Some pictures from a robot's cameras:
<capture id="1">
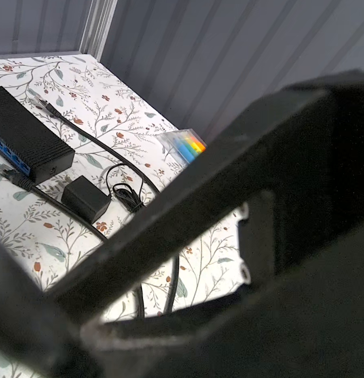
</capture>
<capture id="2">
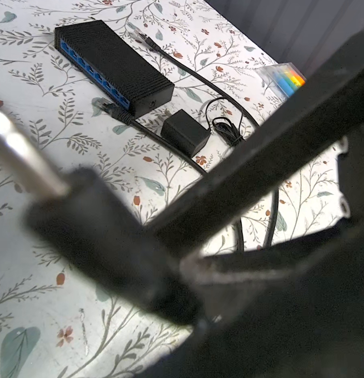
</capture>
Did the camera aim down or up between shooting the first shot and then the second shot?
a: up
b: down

b

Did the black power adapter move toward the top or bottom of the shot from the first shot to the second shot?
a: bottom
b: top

b

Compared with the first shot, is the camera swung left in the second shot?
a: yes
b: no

a

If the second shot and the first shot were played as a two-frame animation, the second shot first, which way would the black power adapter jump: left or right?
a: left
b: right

a

